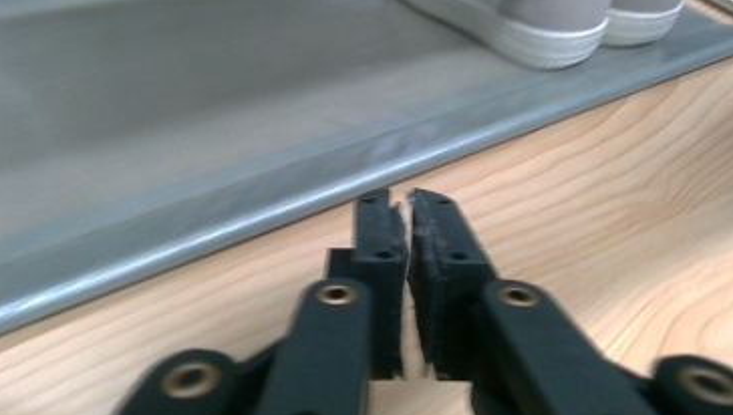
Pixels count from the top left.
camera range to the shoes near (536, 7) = 9.0 inches
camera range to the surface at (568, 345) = 2.2 inches
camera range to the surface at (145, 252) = 6.4 inches
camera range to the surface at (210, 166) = 7.6 inches
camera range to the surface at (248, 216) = 6.9 inches
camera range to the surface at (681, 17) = 11.9 inches
